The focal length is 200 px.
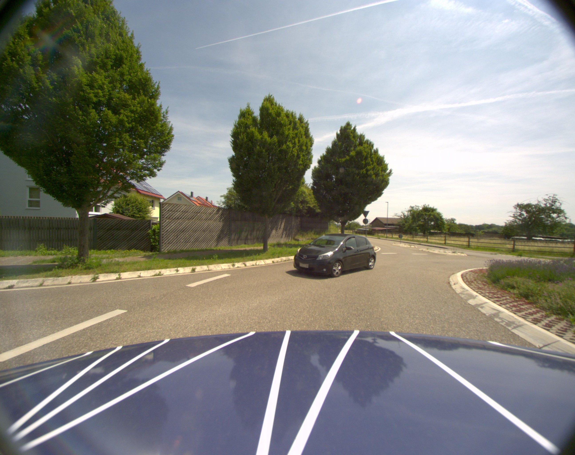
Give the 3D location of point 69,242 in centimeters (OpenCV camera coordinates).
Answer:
(-1353, 77, 1245)

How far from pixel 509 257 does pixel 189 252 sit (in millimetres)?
27704

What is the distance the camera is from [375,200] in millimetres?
18152

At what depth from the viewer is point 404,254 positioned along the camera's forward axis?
1675cm

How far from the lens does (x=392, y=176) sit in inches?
707

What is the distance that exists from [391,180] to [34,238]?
25.1 metres

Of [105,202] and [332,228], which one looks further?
[332,228]

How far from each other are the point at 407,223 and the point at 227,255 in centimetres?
5097

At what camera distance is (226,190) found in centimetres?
1504

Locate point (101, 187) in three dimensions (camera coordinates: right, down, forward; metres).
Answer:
(-6.29, -1.40, 6.77)

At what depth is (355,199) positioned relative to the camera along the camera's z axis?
16.5 meters

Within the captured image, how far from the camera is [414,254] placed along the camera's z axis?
56.8ft

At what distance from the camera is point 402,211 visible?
200ft

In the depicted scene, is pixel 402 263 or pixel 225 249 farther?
pixel 225 249

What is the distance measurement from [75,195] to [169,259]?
4.39 m

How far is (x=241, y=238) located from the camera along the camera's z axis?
54.2 ft

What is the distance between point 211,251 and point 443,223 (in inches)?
2022

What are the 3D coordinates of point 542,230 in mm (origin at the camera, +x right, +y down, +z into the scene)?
(41220, 140, 32728)

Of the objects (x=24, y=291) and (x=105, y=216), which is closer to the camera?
(x=24, y=291)

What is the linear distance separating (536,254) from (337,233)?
65.7 ft

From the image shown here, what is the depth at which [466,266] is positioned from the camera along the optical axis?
11727 millimetres

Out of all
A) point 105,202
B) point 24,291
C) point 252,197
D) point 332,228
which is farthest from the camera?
point 332,228

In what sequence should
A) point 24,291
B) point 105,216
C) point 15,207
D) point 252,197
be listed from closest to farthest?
point 24,291, point 252,197, point 105,216, point 15,207
